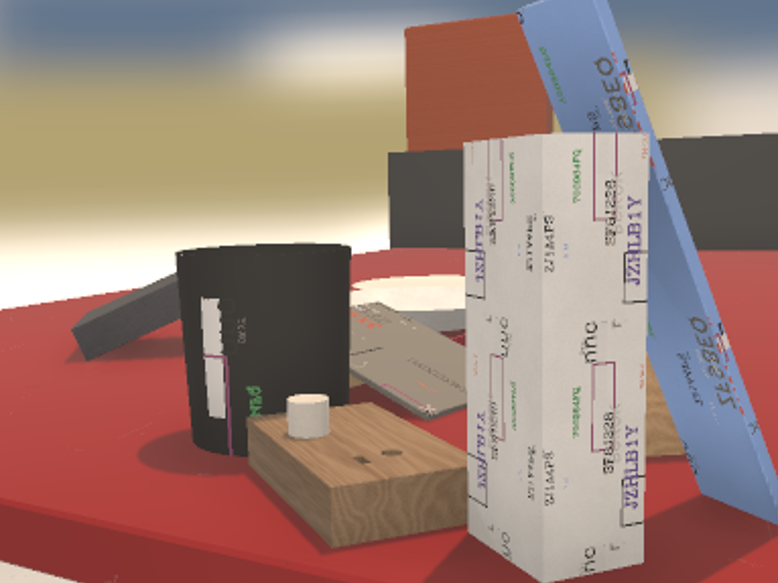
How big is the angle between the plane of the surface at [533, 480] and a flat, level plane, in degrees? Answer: 90
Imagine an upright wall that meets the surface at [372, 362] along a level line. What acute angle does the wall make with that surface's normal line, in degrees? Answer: 19
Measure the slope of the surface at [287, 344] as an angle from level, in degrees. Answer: 88
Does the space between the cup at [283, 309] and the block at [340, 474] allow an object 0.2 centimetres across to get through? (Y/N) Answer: Y
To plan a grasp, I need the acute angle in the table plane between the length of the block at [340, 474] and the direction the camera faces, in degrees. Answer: 24
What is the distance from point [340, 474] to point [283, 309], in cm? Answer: 11.7
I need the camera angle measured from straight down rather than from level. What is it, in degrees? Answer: 83
